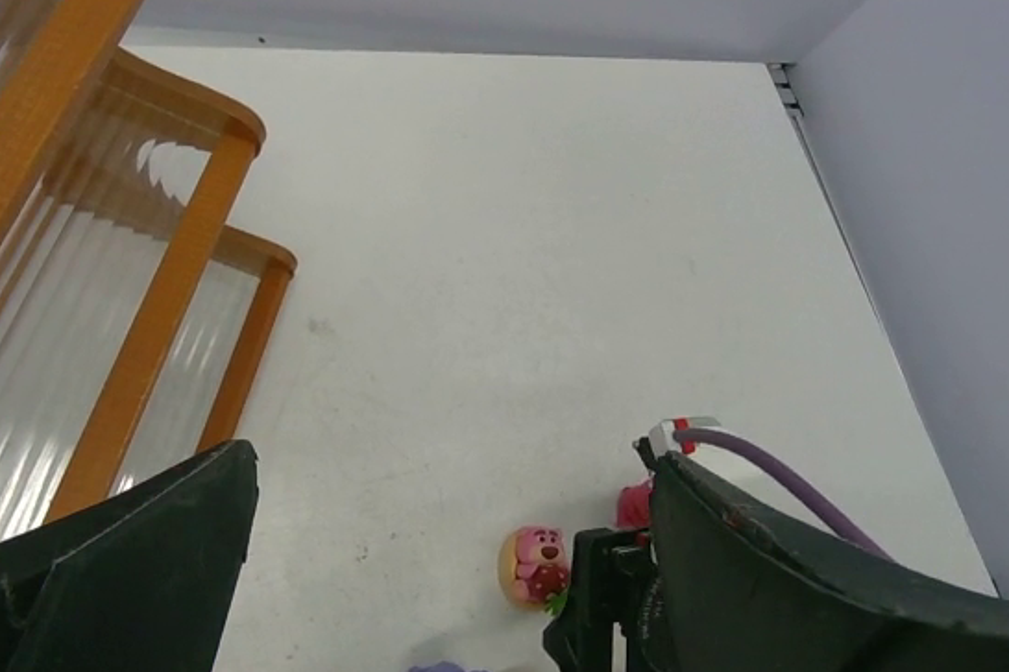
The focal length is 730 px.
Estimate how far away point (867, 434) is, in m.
0.753
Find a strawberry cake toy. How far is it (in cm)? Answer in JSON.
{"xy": [534, 564], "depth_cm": 53.5}
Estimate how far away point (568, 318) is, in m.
0.659
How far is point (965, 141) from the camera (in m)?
0.768
